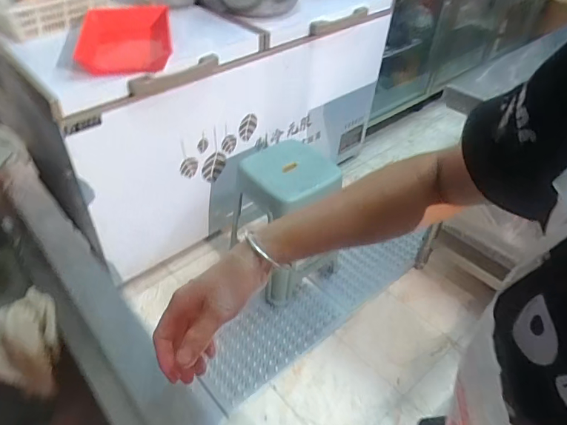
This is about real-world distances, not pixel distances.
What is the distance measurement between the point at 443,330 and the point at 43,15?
165.5 centimetres

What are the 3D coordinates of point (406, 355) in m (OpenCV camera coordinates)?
(0.409, 0.479, 1.465)

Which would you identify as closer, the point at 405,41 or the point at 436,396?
the point at 436,396

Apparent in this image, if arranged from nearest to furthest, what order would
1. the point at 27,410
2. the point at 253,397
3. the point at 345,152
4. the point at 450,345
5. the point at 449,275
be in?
the point at 27,410 < the point at 253,397 < the point at 450,345 < the point at 449,275 < the point at 345,152

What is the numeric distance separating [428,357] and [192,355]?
1299 millimetres

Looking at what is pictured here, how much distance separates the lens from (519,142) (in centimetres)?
28.7

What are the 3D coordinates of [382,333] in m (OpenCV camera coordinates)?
(0.341, 0.420, 1.505)

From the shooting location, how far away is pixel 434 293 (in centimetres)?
165.4

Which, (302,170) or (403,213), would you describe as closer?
(403,213)

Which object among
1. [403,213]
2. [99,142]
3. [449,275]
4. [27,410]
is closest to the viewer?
[403,213]

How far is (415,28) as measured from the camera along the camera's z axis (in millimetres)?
2344

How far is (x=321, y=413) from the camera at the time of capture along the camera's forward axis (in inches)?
50.84

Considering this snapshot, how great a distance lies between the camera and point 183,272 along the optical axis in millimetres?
1633

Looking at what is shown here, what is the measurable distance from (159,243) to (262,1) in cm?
89.6

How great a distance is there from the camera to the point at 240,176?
4.457ft

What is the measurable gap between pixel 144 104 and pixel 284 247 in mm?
927

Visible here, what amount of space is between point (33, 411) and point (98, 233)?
745mm

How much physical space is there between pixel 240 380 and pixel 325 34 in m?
1.254

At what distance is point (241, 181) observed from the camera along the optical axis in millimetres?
1370

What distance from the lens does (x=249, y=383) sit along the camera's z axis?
4.455 ft

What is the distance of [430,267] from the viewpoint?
1.657 meters

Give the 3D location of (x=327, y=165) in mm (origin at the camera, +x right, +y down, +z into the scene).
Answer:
(145, -158, 1445)

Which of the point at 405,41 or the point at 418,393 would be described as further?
the point at 405,41
